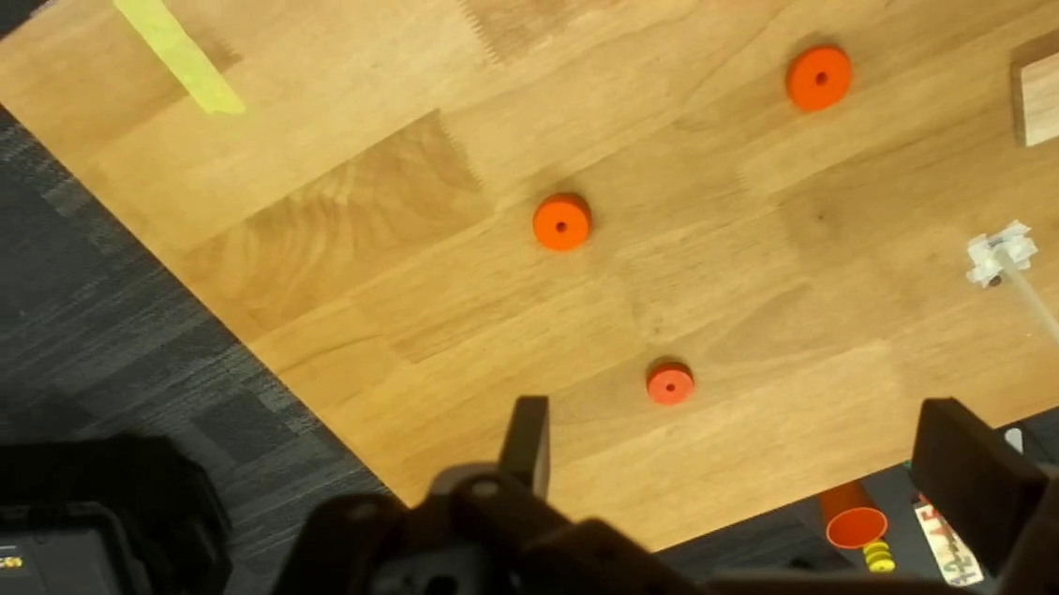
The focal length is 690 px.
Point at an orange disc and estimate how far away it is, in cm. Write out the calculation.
Position in the image: (818, 73)
Edges: (806, 51), (832, 104)
Size in the image = √((832 − 806)² + (104 − 51)²) = 59 px
Actual size ≈ 3.6 cm
Distance from the camera = focal length × actual size ÷ size in the image = 690 × 3.6 ÷ 59 = 42.1 cm
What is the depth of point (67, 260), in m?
1.252
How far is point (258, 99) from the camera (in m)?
0.419
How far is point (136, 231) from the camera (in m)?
0.463
